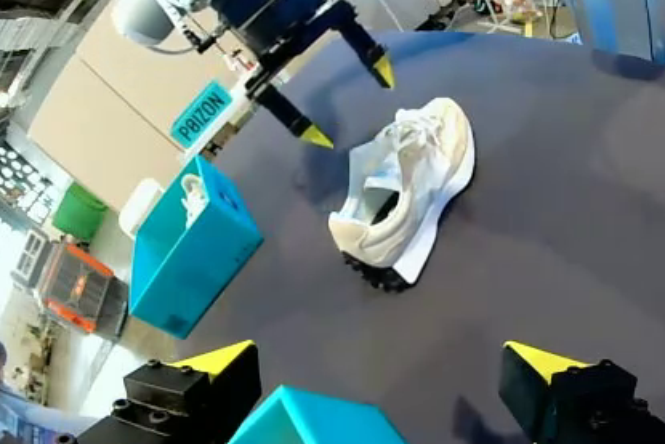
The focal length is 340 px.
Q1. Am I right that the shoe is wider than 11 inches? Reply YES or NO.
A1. NO

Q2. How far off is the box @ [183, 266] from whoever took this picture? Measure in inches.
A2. 21.8 inches

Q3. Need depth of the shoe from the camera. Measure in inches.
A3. 14.9 inches

